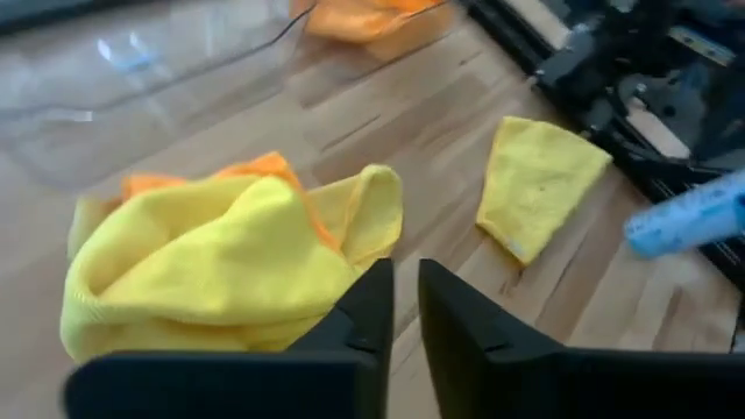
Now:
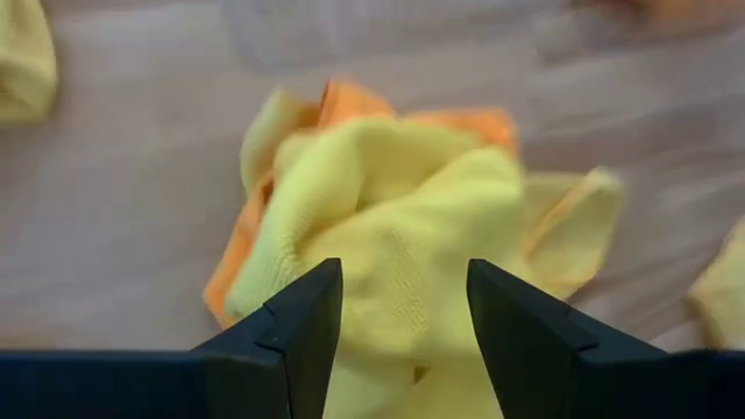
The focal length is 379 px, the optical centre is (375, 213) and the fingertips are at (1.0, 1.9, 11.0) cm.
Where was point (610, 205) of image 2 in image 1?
[393, 185]
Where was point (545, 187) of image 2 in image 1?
[337, 190]
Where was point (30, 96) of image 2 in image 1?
out of view
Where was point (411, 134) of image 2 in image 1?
[202, 188]
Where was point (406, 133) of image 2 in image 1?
[197, 188]
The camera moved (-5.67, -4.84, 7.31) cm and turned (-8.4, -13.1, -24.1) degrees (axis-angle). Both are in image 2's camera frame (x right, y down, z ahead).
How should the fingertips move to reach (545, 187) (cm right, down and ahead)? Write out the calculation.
Same point in image 1: (337, 190)
Lens distortion: small
Corrected for the turn = (337, 190) rotated by (8.4, 13.1, 24.1) degrees = (447, 139)
Parallax in x = 447 - 545 = -98 px
Pixels from centre = 447 - 375 = 72 px
Depth = (focal length · move right - pixels from centre · move ahead) / parallax = (379 · (-5.67) - 72 · 7.31) / (-98) = (-2148.93 - 526.32) / (-98) = -2675.25 / (-98) = 27.3 cm
Right of the camera ≈ 12.4 cm
Down from the camera ≈ -1.9 cm
From the fingertips = (right, down, depth) - fingertips = (12.4, -1.9, 27.3) - (1.0, 1.9, 11.0) = (11.4, -3.8, 16.3) cm
Would closing now pinch that exact spot? no
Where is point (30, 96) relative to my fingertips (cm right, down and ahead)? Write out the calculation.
Same point in image 1: out of view, so can't triangulate
Estimated depth ≈ 20.2 cm
Right of the camera ≈ -18.6 cm
Down from the camera ≈ -6.4 cm
From the fingertips = (right, down, depth) - fingertips = (-18.6, -6.4, 20.2) - (1.0, 1.9, 11.0) = (-19.6, -8.3, 9.2) cm
Would closing now pinch that exact spot? no
